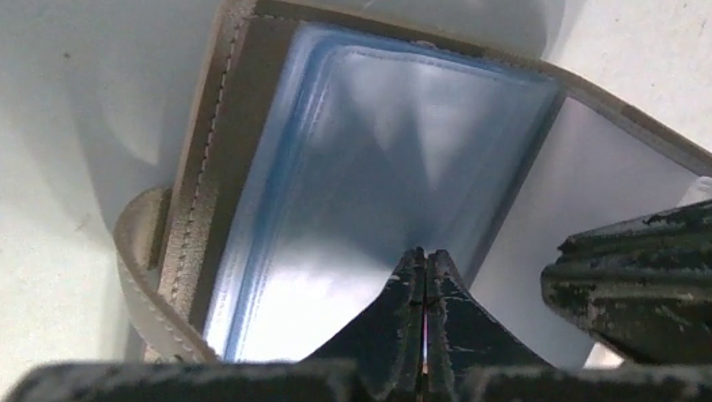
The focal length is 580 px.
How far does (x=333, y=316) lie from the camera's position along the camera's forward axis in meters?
0.143

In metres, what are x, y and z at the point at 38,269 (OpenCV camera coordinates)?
(-0.062, 0.013, 0.123)

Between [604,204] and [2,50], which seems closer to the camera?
[2,50]

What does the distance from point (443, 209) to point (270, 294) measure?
0.045 meters

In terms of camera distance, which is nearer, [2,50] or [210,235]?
[2,50]

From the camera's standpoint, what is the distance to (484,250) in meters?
0.153

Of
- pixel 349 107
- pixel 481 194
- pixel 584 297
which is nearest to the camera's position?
pixel 584 297

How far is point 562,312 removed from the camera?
0.104 meters

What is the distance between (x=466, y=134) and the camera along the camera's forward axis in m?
0.130

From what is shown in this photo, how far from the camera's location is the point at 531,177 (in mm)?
141

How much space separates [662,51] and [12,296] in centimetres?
16.6

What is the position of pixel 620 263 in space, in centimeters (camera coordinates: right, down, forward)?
(4.2, 1.0, 8.7)

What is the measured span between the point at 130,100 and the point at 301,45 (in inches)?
1.27

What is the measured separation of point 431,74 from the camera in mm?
118

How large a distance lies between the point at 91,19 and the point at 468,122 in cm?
7.5

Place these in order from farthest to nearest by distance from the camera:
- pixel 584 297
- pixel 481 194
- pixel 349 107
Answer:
1. pixel 481 194
2. pixel 349 107
3. pixel 584 297

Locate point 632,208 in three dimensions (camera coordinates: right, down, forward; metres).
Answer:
(0.061, 0.002, 0.121)

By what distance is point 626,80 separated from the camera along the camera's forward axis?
15.3cm

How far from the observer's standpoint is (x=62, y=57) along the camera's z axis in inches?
3.98

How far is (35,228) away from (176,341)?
3.8cm

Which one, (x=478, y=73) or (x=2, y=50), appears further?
(x=478, y=73)

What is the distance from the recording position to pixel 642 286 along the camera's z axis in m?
0.080

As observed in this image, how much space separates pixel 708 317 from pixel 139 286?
0.091m
